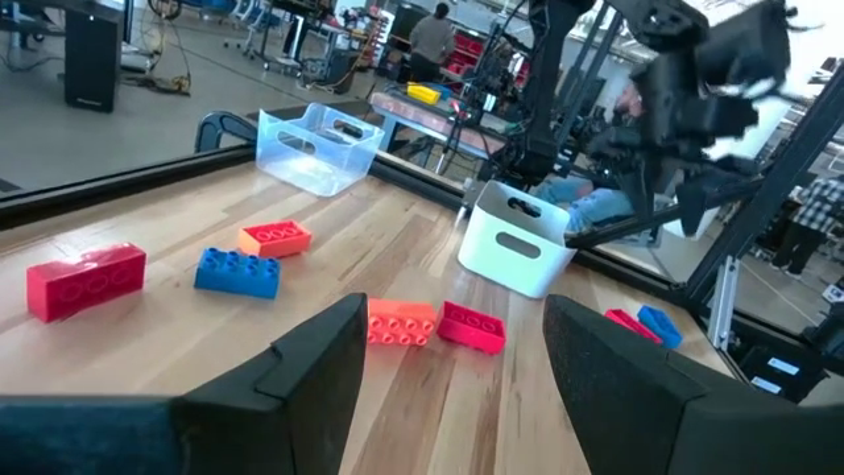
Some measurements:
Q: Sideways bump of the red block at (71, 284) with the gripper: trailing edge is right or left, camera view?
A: right
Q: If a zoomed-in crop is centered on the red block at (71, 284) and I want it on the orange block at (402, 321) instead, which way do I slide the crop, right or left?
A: right
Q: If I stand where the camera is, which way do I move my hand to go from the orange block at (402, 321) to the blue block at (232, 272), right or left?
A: left
